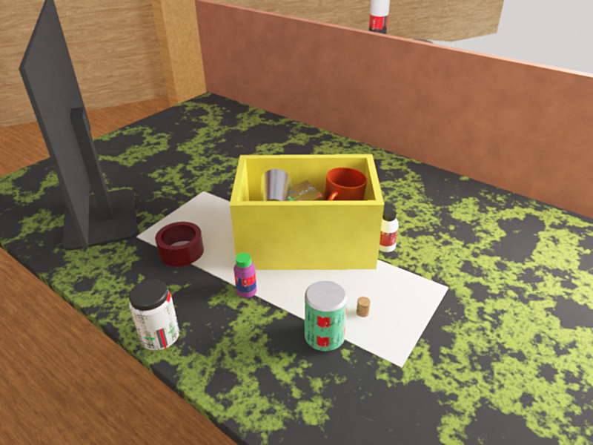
[request] What's the range from the camera to the bottle near (388, 231) in inches?
[reply] 41.5 inches.
[request] whats closer to the camera the jar near (153, 314) or pixel (222, 236)
[reply] The jar near (153, 314).
[request] Estimate the distance from the camera to the cup near (275, 185). Use inches.
[reply] 39.2 inches.
